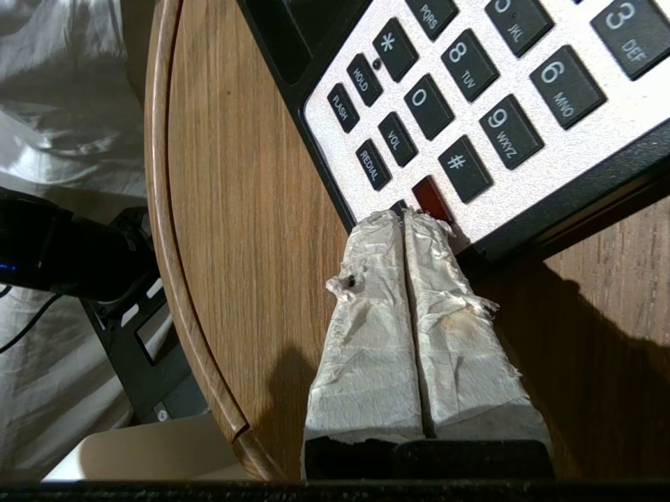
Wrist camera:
Measured from the camera, the surface at (615, 383) is 13 cm away.
The estimated distance from the surface at (72, 436) to the surface at (511, 182) is 113 cm.
From the surface at (334, 133) to the surface at (486, 244) it is 7 cm.
Out of the surface at (633, 248) and the surface at (72, 436), closest to the camera is the surface at (633, 248).
Looking at the surface at (392, 342) and the surface at (334, 133), the one further back is the surface at (334, 133).
